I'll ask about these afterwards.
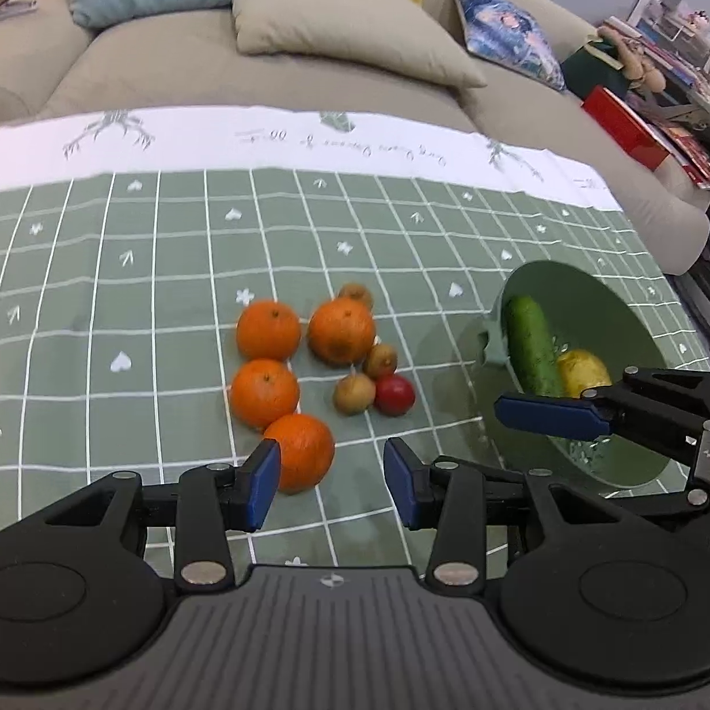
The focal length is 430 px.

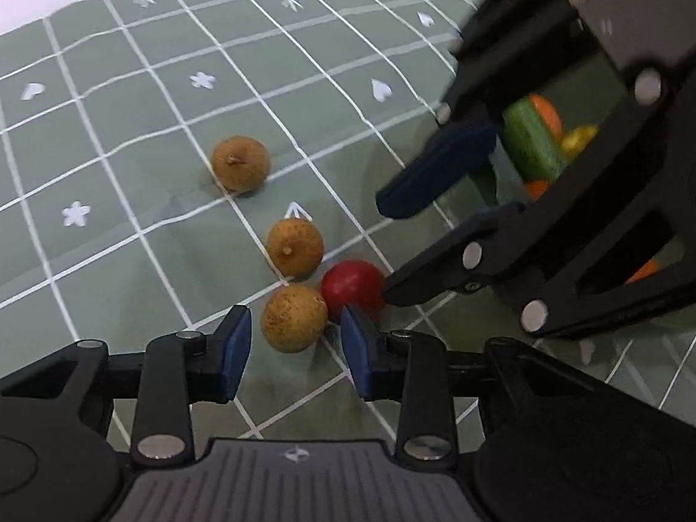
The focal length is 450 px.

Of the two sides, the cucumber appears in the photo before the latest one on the right.
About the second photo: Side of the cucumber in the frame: right.
